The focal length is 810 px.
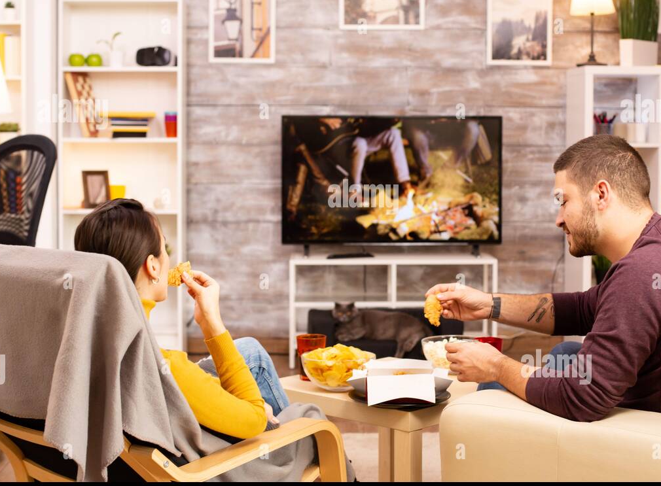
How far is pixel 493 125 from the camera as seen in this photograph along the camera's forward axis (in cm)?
478

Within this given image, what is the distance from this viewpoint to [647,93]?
186 inches

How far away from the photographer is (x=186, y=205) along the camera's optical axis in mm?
5033

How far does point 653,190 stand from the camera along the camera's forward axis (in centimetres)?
462

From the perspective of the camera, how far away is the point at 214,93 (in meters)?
4.96

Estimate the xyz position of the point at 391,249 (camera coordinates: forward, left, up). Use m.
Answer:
(5.08, -0.38, -0.04)

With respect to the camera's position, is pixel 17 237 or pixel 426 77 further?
pixel 426 77

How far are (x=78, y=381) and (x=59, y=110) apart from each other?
3746mm

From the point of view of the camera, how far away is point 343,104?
496 cm

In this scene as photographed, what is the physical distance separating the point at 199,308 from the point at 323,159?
10.4 ft

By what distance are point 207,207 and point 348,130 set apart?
100 cm

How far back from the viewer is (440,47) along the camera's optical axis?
16.2 feet

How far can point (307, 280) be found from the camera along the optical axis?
5.05 m

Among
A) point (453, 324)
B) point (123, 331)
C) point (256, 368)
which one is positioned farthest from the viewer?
point (453, 324)

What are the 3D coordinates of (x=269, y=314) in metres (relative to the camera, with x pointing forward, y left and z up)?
(5.06, 0.38, -0.44)

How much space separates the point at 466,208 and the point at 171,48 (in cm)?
203

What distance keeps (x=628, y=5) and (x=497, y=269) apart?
5.80 feet

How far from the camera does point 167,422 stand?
58.8 inches

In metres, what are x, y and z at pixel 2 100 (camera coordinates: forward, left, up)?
(4.25, 1.69, 0.74)

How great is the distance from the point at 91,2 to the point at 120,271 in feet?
12.9
